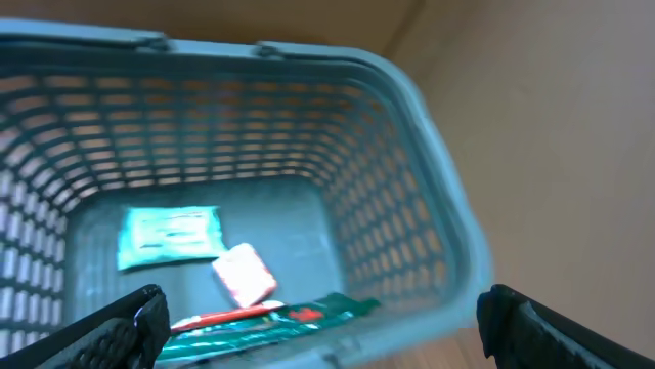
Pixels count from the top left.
Operator: If the gripper shifted slightly left, as seen from its camera, would its distance to the small red-and-white packet near (244, 275) become larger or smaller? Format: JSON
Robot: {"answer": "smaller"}
Operator: If a marble started at the green packet near (169, 236) and rolled straight toward the right edge of the photo, would it cross the photo's centre line? Format: JSON
Robot: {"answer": "yes"}
Operator: On which side of the green packet near (169, 236), right or left as the camera sees it, should a brace go so it doesn't tip when the gripper pulls it sideways? Format: JSON
Robot: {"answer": "right"}
